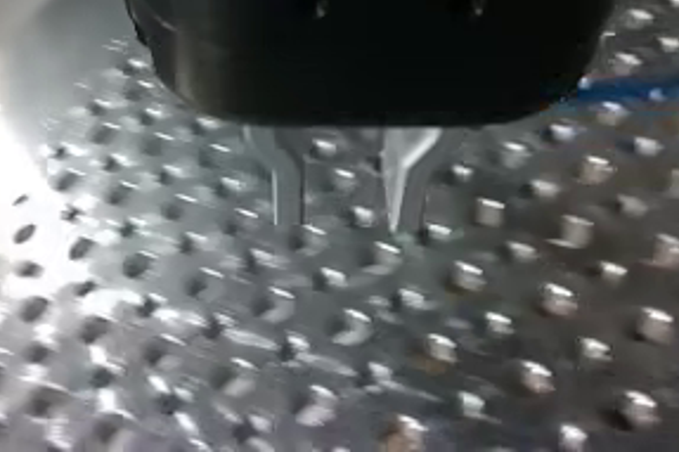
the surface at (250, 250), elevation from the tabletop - 0 mm
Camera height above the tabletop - 147 mm
